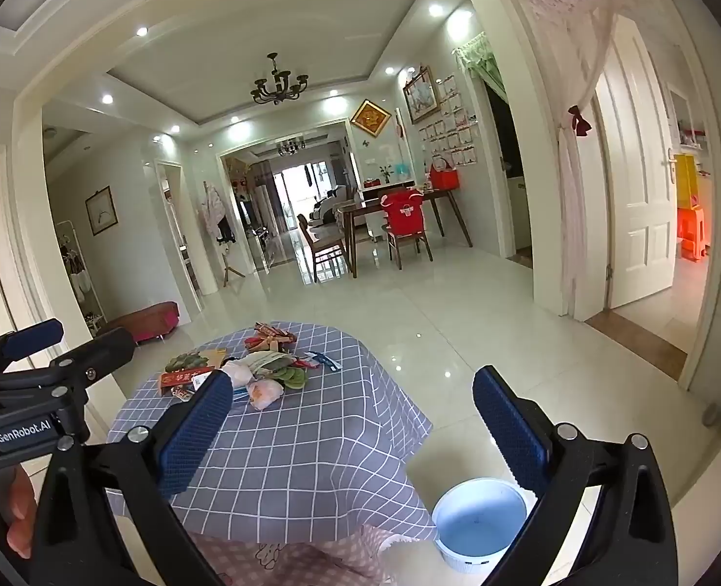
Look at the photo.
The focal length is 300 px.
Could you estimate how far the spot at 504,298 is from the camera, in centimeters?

206.8

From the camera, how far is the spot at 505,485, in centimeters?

59.5

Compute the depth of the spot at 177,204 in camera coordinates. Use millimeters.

3751

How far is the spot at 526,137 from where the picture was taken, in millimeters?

1422

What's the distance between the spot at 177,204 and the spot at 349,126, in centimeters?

299.7

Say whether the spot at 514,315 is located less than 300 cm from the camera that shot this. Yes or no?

Yes.

